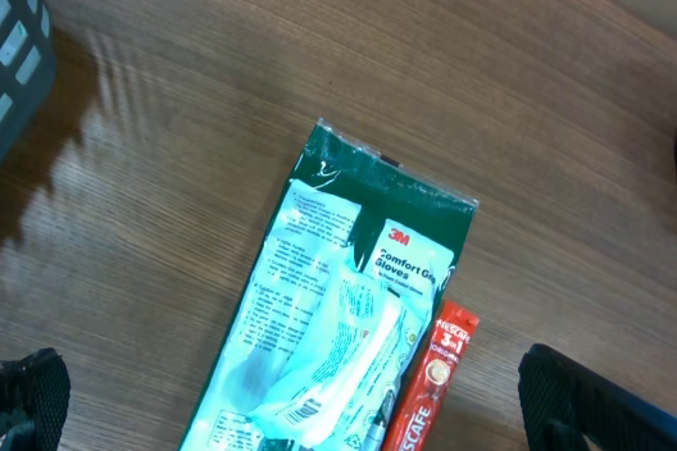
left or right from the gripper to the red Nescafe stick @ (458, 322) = Right
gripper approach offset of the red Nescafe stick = 0.172 m
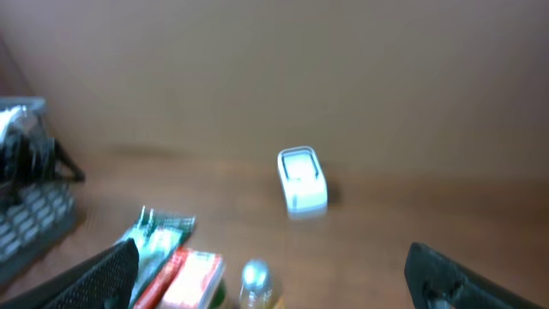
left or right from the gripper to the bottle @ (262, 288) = Left
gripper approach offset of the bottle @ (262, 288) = 0.139 m
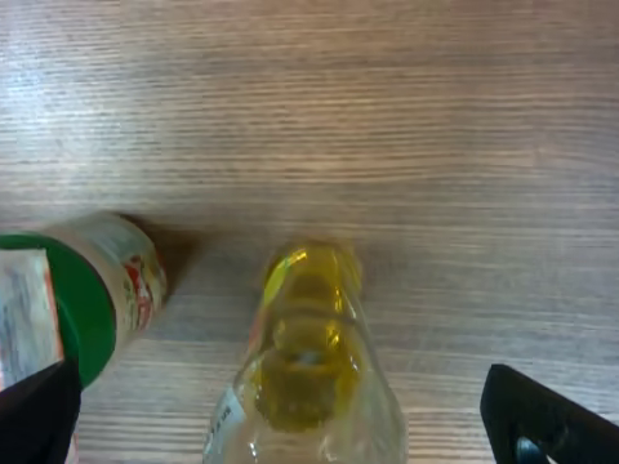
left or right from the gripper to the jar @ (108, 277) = Left
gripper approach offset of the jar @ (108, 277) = 0.065 m
